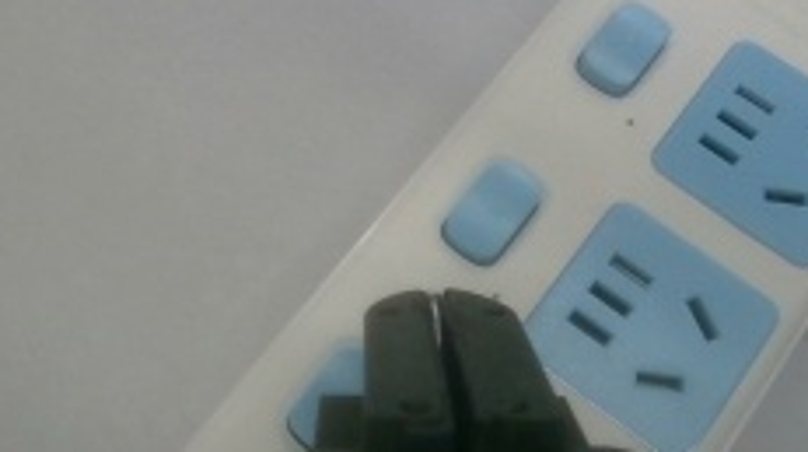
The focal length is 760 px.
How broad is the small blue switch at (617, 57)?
Roughly 0.4 inches.
